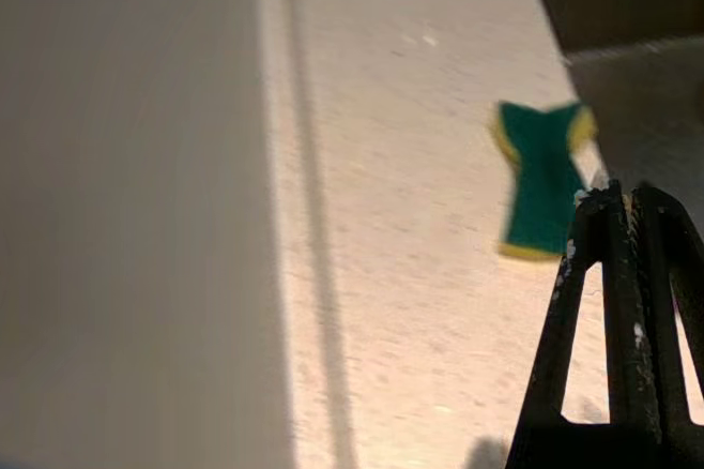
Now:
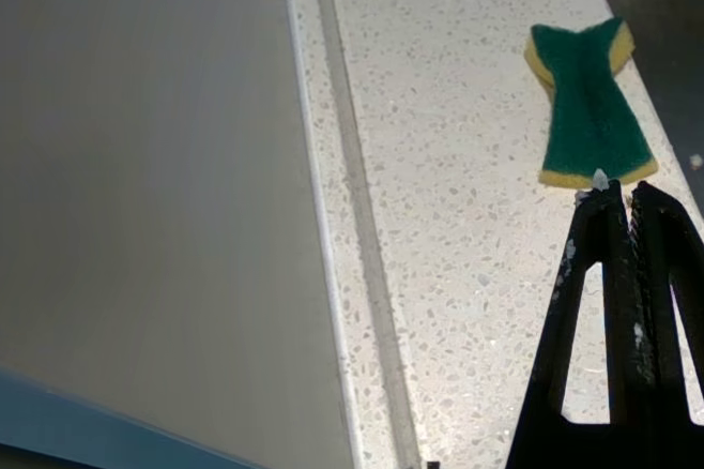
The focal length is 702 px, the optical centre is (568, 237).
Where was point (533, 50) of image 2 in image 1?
[499, 126]
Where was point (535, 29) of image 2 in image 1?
[502, 106]
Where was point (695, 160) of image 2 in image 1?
hidden
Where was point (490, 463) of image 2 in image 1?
out of view
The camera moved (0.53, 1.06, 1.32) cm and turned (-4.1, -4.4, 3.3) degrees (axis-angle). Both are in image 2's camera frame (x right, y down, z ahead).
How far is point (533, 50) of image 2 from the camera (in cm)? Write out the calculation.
Match in image 1: (499, 126)
Lens distortion: small
Corrected for the turn = (499, 126) rotated by (4.1, 4.4, -3.3) degrees = (545, 77)
Shift in y = 77 − 50 = 27 px
Pixels from centre = 77 − 237 = -160 px
Depth = (focal length × move down − pixels from centre × move ahead) / shift = (702 × 1.06 − (-160) × 1.32) / 27 = (744.12 − (-211.2)) / 27 = 955.32 / 27 = 35.4 cm
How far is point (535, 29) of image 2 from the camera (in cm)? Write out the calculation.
Match in image 1: (502, 106)
Lens distortion: small
Corrected for the turn = (502, 106) rotated by (4.1, 4.4, -3.3) degrees = (547, 57)
Shift in y = 57 − 29 = 28 px
Pixels from centre = 57 − 237 = -180 px
Depth = (focal length × move down − pixels from centre × move ahead) / shift = (702 × 1.06 − (-180) × 1.32) / 28 = (744.12 − (-237.6)) / 28 = 981.72 / 28 = 35.1 cm
